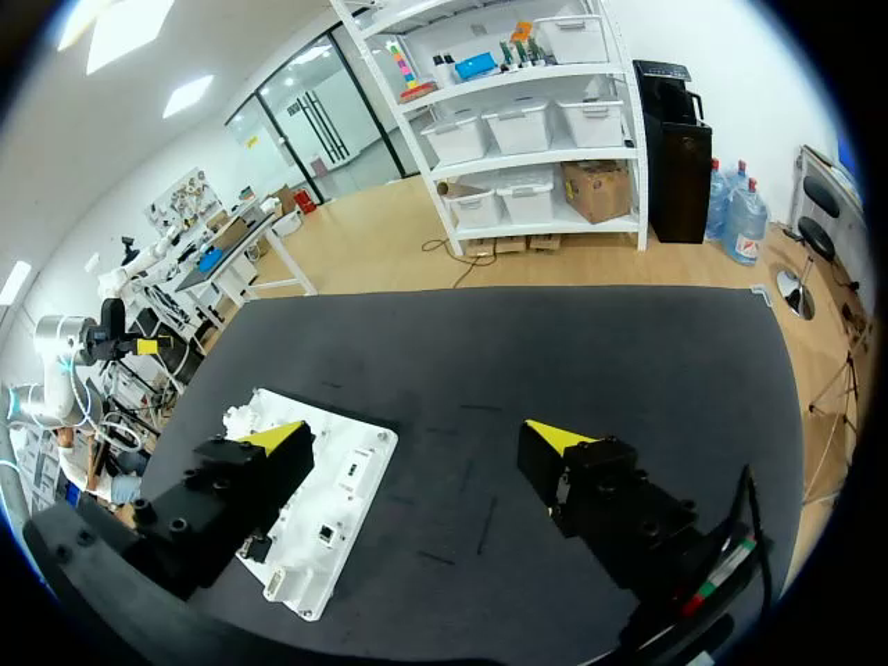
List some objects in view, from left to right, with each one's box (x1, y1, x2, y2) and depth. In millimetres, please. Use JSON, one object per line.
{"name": "cardboard box", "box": [212, 218, 250, 251], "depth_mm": 1579}
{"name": "white plastic panel", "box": [225, 390, 398, 622], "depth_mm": 239}
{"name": "cardboard box", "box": [271, 186, 297, 215], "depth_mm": 3285}
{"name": "white storage bin", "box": [422, 110, 490, 164], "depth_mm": 1197}
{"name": "white metal shelf", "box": [430, 133, 638, 180], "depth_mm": 1036}
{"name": "white storage bin", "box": [445, 187, 504, 229], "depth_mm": 1467}
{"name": "white metal shelf", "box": [456, 201, 640, 240], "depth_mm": 1327}
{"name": "cardboard box", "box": [465, 239, 495, 257], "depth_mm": 1606}
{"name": "white storage bin", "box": [483, 97, 551, 155], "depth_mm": 1016}
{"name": "cardboard box", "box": [495, 236, 527, 254], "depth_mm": 1522}
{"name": "white storage bin", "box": [497, 168, 554, 225], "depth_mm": 1296}
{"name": "cardboard box", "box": [529, 234, 561, 251], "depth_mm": 1430}
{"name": "white storage bin", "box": [558, 97, 623, 148], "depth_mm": 858}
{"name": "cardboard box", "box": [562, 161, 631, 223], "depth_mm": 1093}

